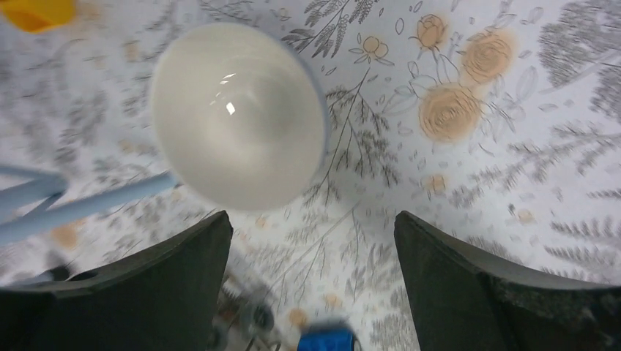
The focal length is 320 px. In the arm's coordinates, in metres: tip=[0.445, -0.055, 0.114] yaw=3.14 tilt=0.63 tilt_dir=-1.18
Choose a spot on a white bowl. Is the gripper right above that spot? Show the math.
White bowl: at (240, 116)
Where the gripper would land: (350, 162)
Offset right in the image ≈ -0.090 m
Offset up in the image ≈ 0.035 m
Image right, in the arm's axes = (cos(yaw), sin(yaw)) = (cos(3.14), sin(3.14)) = (-1.000, 0.002)
Image up, in the arm's axes = (-sin(yaw), cos(yaw)) = (-0.002, -1.000)
Move = offset right × image right + offset up × image up = -0.090 × (-1.000, 0.002) + 0.035 × (-0.002, -1.000) = (0.090, -0.035) m
Target = tip + move = (0.445, -0.055) + (0.090, -0.035) = (0.535, -0.090) m
Distance to move = √(0.090² + (-0.035)²) = 0.097 m
Lined up (within 0.02 m)? 0.097 ≥ 0.02, so no
